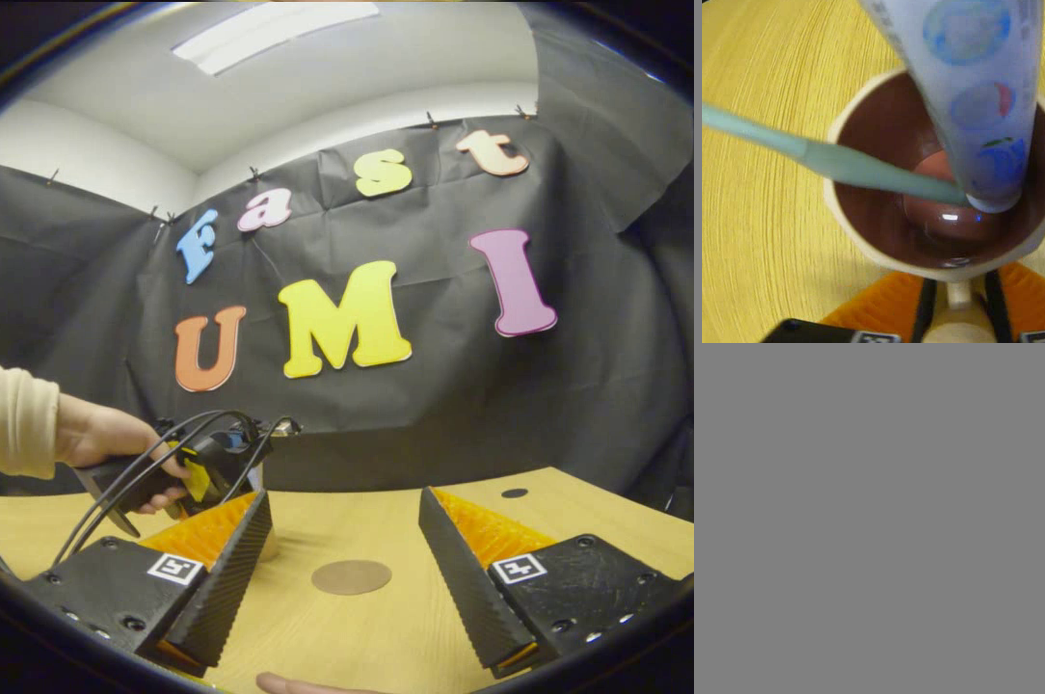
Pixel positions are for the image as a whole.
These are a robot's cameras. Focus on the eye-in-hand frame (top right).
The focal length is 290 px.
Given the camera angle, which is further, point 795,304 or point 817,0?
point 817,0

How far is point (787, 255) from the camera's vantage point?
9.82 inches

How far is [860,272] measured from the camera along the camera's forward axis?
225 millimetres

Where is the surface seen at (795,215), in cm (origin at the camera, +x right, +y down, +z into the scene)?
(-7.5, 4.7, 25.6)

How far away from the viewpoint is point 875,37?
28.5 cm

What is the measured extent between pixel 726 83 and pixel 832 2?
0.630 ft

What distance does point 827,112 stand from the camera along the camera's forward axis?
27.4 cm

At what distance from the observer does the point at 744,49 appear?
0.36 metres

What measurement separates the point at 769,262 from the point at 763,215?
0.166 feet

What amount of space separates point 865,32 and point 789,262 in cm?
28.2

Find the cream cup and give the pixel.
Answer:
[876,208]

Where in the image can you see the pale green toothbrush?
(734,124)

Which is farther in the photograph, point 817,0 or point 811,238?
point 817,0

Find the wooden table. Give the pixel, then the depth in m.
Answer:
[752, 262], 0.260 m

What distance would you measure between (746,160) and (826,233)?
0.13 metres

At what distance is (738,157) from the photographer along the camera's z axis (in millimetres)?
298

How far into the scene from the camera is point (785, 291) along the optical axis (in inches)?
9.53

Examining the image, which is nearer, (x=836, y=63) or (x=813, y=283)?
(x=813, y=283)

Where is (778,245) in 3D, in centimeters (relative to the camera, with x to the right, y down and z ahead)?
(-9.5, 7.9, 25.5)

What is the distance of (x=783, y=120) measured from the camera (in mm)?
289
